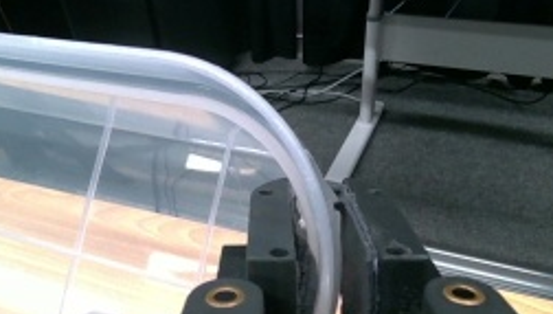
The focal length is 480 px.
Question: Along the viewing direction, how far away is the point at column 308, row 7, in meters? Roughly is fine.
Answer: The point at column 308, row 7 is at a depth of 1.92 meters.

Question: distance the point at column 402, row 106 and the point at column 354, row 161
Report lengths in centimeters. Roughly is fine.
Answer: distance from the point at column 402, row 106 to the point at column 354, row 161 is roughly 42 centimeters

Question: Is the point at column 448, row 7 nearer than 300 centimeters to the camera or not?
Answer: Yes

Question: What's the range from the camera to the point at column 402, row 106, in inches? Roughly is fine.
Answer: The z-distance from the camera to the point at column 402, row 106 is 70 inches.

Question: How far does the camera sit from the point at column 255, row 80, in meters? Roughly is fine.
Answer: In this image, the depth of the point at column 255, row 80 is roughly 1.98 meters.

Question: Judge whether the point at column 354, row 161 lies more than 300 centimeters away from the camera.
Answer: No

